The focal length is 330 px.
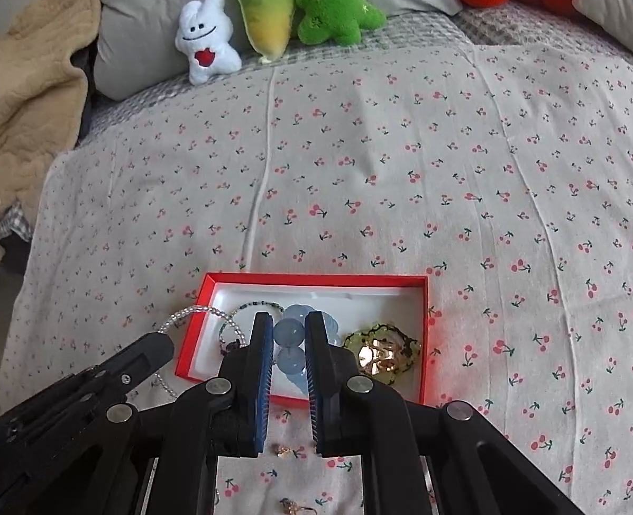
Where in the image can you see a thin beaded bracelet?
(255,307)

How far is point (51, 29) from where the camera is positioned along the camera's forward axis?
537 mm

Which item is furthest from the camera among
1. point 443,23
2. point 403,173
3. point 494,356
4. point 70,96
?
point 70,96

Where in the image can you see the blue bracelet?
[288,336]

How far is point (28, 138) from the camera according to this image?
59.9 cm

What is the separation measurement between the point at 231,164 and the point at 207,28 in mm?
341

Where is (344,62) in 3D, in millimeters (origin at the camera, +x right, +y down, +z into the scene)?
(46, -281, 409)

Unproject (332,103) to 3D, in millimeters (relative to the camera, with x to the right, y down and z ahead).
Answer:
(24, -196, 382)

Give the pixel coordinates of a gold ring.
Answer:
(300,511)

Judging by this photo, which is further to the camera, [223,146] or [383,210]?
[223,146]

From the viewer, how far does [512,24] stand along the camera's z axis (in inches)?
16.51

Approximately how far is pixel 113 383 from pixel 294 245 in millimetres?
221

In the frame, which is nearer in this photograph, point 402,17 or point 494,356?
point 494,356

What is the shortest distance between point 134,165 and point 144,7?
0.46 m

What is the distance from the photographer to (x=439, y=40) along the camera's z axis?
0.45m

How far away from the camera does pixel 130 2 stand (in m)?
0.52

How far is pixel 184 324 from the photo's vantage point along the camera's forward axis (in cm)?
30.0

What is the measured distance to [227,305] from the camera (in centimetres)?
26.6

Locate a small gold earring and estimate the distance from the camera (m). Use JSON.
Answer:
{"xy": [283, 451], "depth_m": 0.222}

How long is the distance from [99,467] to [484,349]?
25.2cm

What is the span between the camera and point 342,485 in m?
0.20
